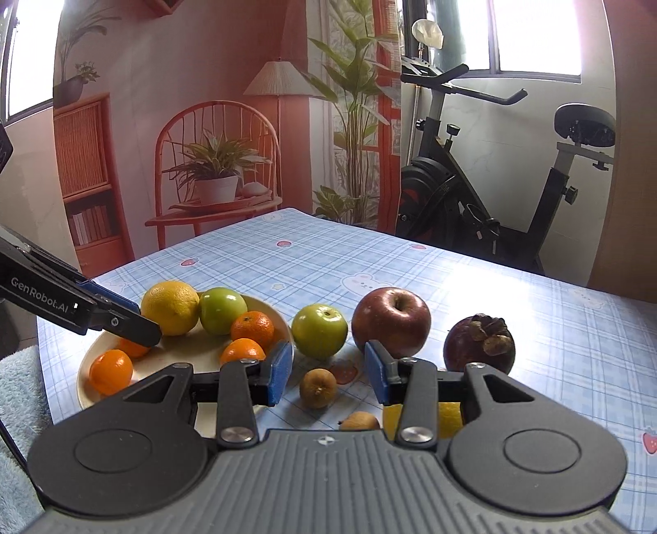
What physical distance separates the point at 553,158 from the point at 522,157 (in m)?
0.15

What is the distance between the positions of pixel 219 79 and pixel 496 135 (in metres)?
1.10

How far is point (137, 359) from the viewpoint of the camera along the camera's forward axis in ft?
0.77

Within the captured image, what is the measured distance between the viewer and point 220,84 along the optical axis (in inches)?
29.94

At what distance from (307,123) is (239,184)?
0.30 metres

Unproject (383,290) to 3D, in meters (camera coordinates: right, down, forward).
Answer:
(0.046, 0.011, 0.241)

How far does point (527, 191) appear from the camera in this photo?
102.6cm

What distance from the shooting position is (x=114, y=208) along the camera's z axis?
766mm

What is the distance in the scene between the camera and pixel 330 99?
92.7cm

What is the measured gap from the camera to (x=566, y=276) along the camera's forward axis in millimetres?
863

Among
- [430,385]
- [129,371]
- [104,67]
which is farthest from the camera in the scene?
[104,67]

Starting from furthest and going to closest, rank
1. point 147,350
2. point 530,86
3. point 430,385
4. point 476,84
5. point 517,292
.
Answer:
point 476,84, point 530,86, point 517,292, point 147,350, point 430,385

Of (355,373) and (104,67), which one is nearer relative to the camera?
(355,373)

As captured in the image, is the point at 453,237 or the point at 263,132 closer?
the point at 263,132

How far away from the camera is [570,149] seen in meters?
0.59

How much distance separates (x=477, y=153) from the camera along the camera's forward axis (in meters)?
1.19

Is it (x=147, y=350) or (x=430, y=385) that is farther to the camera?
(x=147, y=350)

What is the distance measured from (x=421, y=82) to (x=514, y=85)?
18.72 inches

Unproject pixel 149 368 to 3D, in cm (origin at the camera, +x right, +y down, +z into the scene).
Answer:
(-15.2, 8.0, 22.7)

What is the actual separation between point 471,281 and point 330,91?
0.85 m

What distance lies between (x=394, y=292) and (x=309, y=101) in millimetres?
891

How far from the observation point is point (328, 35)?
0.81 meters

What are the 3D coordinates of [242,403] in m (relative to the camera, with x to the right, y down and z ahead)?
(-0.020, 0.031, 0.070)
